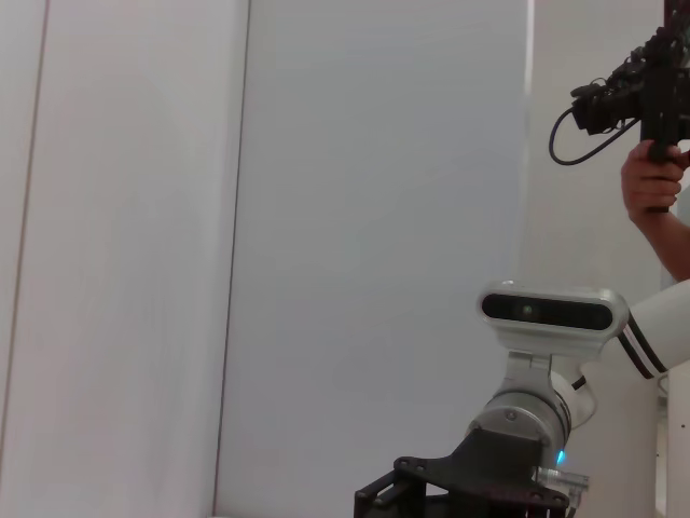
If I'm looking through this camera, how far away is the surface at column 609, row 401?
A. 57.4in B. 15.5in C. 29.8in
A.
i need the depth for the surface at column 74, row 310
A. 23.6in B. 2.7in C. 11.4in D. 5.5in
A.
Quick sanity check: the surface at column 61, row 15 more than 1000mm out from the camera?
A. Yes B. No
B.
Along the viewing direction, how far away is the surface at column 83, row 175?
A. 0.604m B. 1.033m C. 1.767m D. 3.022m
A.
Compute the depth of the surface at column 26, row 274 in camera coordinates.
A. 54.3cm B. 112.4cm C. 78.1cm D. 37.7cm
A.
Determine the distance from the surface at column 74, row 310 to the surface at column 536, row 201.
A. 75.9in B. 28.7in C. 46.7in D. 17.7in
C.
